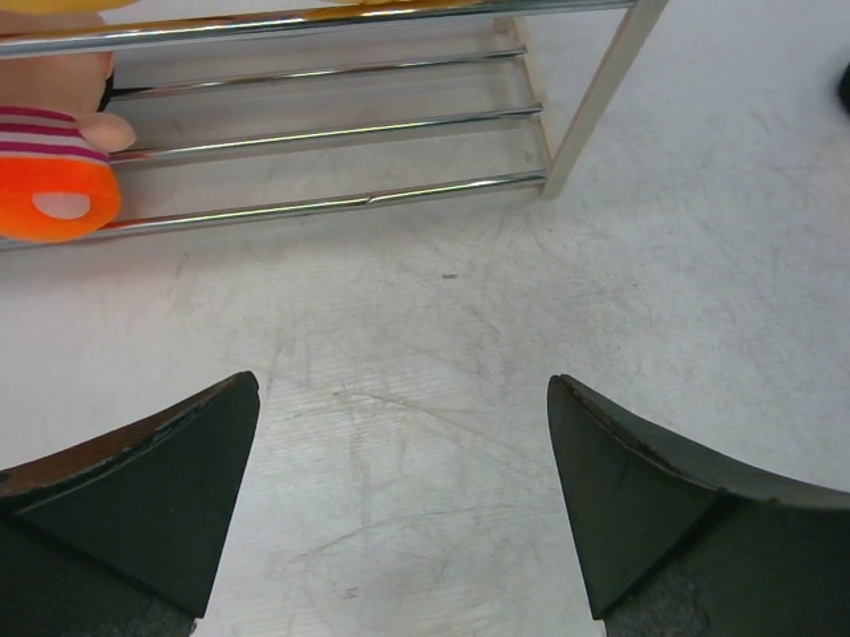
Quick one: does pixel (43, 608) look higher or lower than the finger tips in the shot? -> Lower
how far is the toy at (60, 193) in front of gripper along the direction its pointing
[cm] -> 17.8 cm
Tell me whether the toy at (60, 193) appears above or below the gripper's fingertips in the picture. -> Above
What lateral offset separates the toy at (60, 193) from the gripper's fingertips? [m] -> Left: 0.220 m
